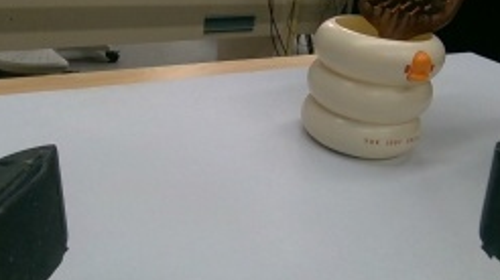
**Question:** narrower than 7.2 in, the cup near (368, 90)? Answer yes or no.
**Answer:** Yes

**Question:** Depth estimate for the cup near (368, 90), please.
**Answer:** 0.333 m

